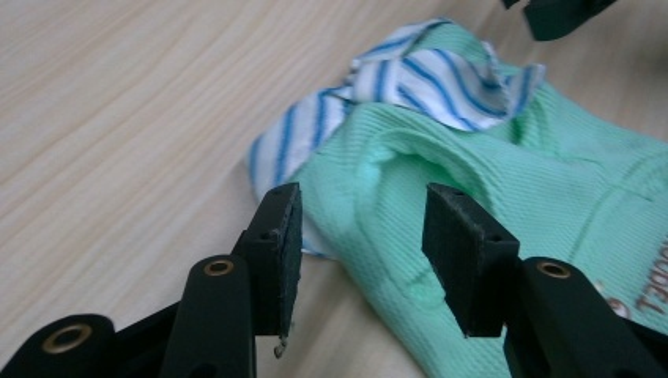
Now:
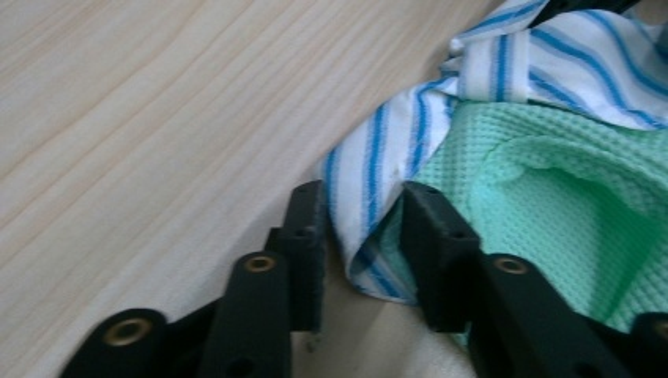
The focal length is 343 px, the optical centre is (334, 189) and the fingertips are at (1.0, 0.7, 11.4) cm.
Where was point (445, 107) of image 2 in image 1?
[340, 106]
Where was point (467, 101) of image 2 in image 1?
[356, 103]
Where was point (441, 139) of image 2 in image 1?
[337, 126]
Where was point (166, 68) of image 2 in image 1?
[146, 89]
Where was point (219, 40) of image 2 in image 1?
[187, 69]
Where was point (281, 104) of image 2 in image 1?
[230, 115]
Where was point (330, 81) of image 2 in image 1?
[267, 98]
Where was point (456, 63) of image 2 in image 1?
[353, 77]
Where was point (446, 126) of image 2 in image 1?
[340, 118]
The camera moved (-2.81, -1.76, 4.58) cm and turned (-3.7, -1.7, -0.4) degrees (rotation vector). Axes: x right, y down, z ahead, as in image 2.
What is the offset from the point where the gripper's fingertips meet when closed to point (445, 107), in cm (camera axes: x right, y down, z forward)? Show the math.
In image 1: (340, 106)
Lens distortion: small
Corrected for the turn = (340, 106) rotated by (3.7, 1.7, 0.4) degrees = (351, 82)
Disparity in x = 351 - 445 = -94 px
Pixels from centre = 351 - 334 = 17 px
Depth = (focal length · move right - pixels from centre · move ahead) / disparity = (343 · (-2.81) - 17 · 4.58) / (-94) = (-963.83 - 77.86) / (-94) = -1041.69 / (-94) = 11.1 cm
Right of the camera = (x - centre x) · depth / focal length = (445 - 334) · 11.1 / 343 = 3.6 cm
Down from the camera = (y - centre y) · depth / focal length = (107 - 189) · 11.1 / 343 = -2.7 cm
Offset = (right, down, depth) - fingertips = (3.6, -2.7, 11.1) - (1.0, 0.7, 11.4) = (2.6, -3.4, -0.3) cm
Would closing now pinch that exact spot? no
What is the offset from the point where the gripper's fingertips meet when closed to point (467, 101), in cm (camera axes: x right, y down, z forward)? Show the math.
In image 1: (356, 103)
Lens distortion: small
Corrected for the turn = (356, 103) rotated by (3.7, 1.7, 0.4) degrees = (367, 79)
Disparity in x = 367 - 467 = -100 px
Pixels from centre = 367 - 334 = 33 px
Depth = (focal length · move right - pixels from centre · move ahead) / disparity = (343 · (-2.81) - 33 · 4.58) / (-100) = (-963.83 - 151.14) / (-100) = -1114.97 / (-100) = 11.1 cm
Right of the camera = (x - centre x) · depth / focal length = (467 - 334) · 11.1 / 343 = 4.3 cm
Down from the camera = (y - centre y) · depth / focal length = (101 - 189) · 11.1 / 343 = -2.8 cm
Offset = (right, down, depth) - fingertips = (4.3, -2.8, 11.1) - (1.0, 0.7, 11.4) = (3.3, -3.5, -0.3) cm
Would closing now pinch that exact spot? no
